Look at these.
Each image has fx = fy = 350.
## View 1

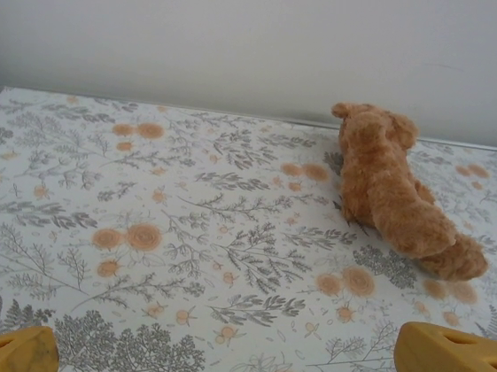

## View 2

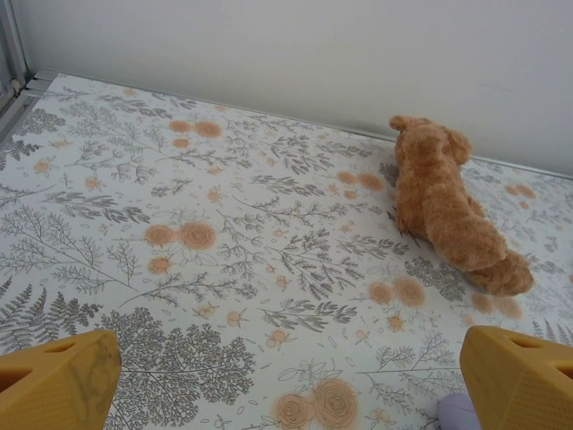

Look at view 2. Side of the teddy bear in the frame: right.
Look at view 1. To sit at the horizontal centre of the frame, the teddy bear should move left.
